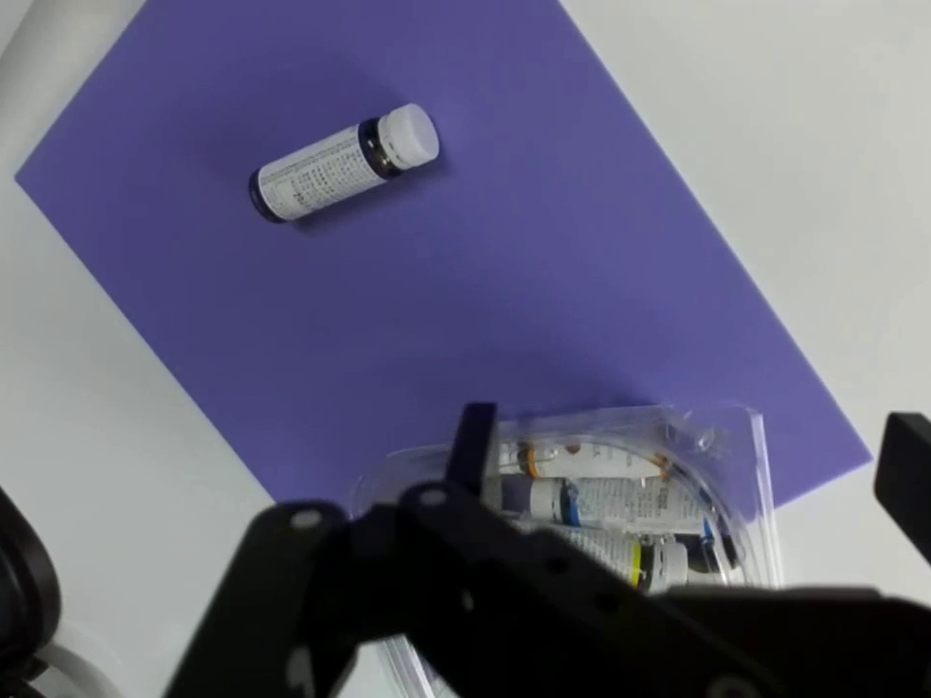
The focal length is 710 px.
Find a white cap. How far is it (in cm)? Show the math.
Position in the image: (407, 132)
Edges: (384, 149), (433, 124)
Size in the image = √((433 − 384)² + (149 − 124)²) = 55 px
Physical size ≈ 2.1 cm
Distance = focal length × physical size / size in the image = 710 × 2.1 / 55 = 27.1 cm
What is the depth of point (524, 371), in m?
0.311
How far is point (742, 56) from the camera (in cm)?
24.9
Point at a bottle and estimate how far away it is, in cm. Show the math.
Position in the image: (347, 163)
Edges: (252, 203), (432, 127)
Size in the image = √((432 − 252)² + (203 − 127)²) = 195 px
Physical size ≈ 8.2 cm
Distance = focal length × physical size / size in the image = 710 × 8.2 / 195 = 29.9 cm
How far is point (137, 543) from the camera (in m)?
0.412
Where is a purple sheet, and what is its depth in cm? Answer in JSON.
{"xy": [524, 279], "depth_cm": 29.7}
